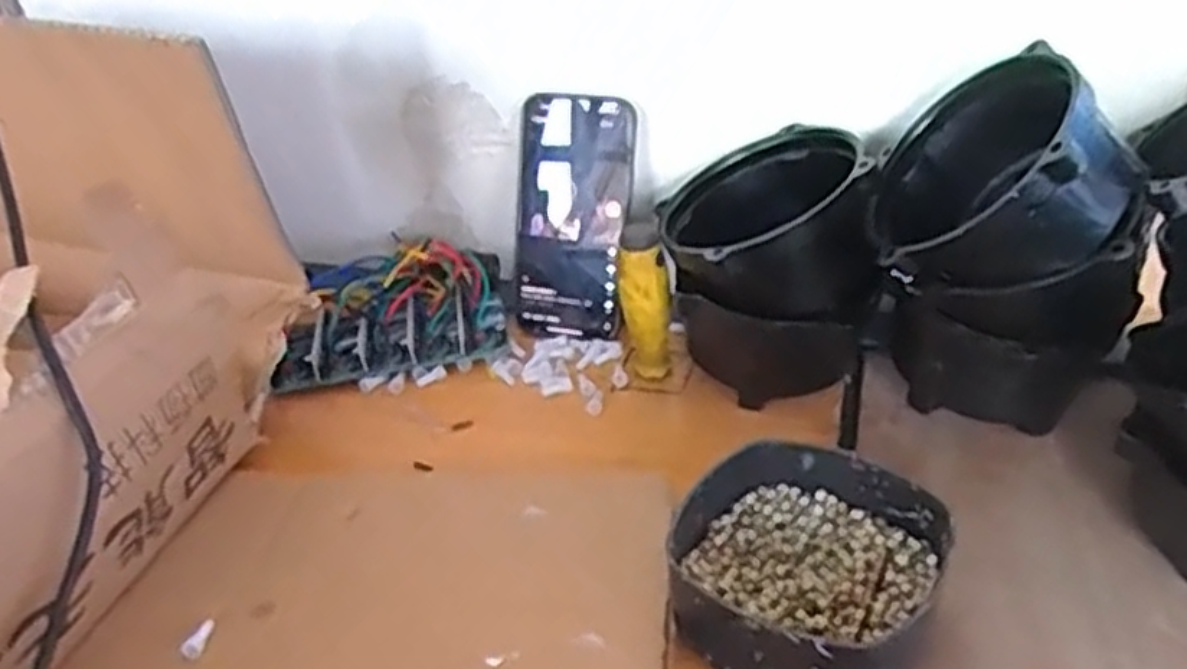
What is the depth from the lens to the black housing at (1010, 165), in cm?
53.7
